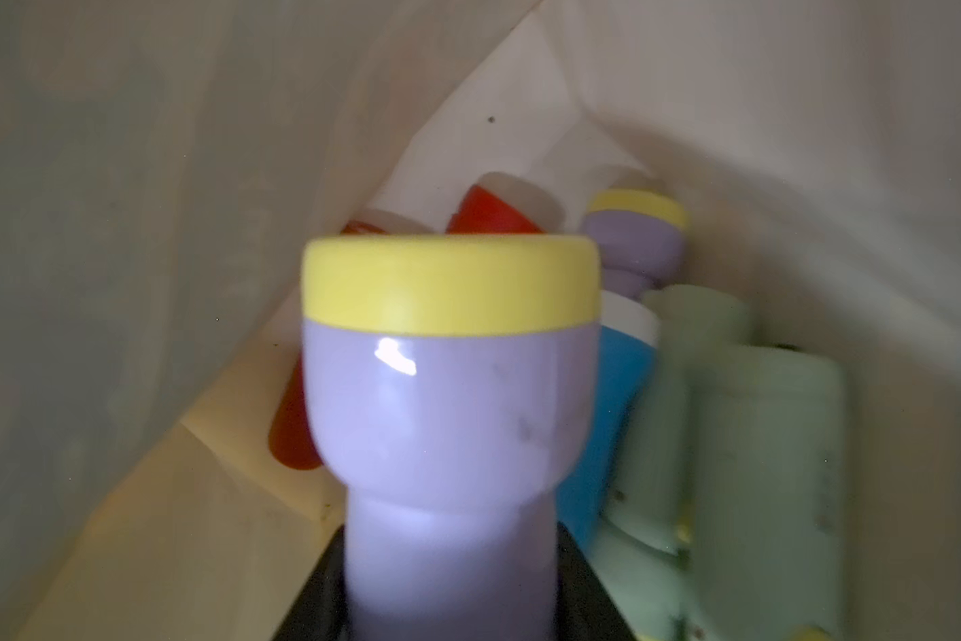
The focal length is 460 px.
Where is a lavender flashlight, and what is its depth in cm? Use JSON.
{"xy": [448, 393], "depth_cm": 6.2}
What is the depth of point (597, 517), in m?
0.156
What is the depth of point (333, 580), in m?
0.080
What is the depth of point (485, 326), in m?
0.061
